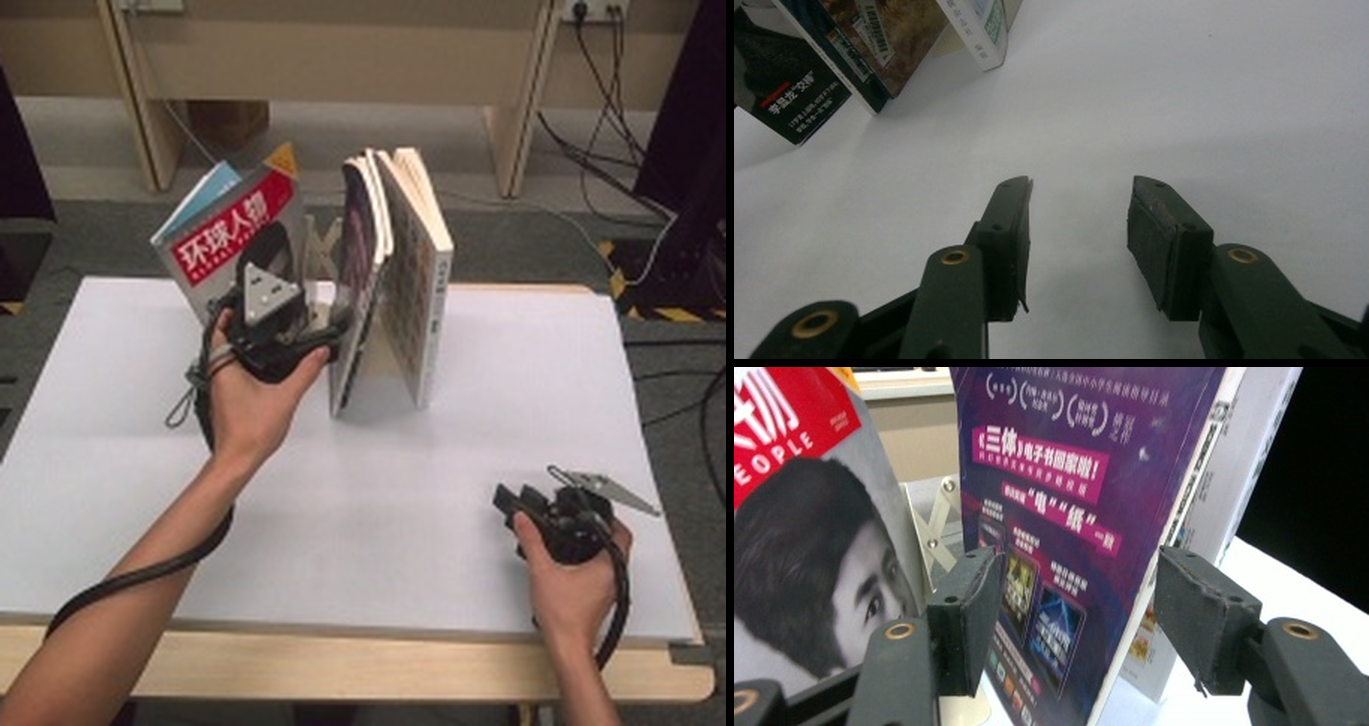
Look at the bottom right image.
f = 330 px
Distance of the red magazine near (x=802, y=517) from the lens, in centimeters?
Depth: 14.1 centimeters.

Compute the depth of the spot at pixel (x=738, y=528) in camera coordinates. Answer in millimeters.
Roughly 116 millimeters.

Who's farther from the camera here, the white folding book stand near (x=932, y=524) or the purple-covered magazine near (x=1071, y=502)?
Probably the white folding book stand.

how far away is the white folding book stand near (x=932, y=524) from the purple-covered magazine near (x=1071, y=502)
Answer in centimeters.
Looks like 18.3 centimeters.

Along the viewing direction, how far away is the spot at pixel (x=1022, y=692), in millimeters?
Roughly 241 millimeters.

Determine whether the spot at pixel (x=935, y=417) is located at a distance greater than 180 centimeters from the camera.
no

